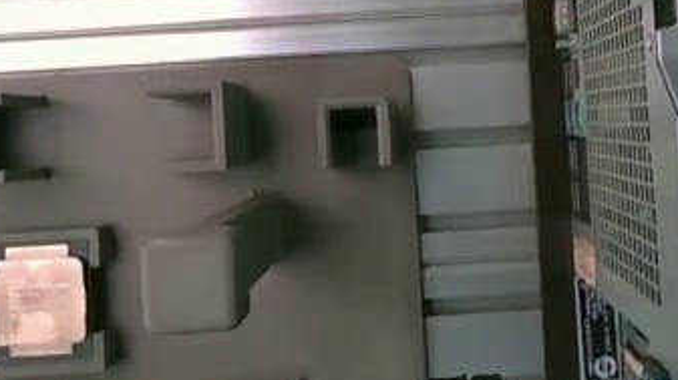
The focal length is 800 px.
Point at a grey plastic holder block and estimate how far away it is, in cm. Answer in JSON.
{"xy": [204, 270], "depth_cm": 23.4}
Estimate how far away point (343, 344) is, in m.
0.372
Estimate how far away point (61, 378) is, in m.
0.368
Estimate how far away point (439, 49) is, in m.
0.384
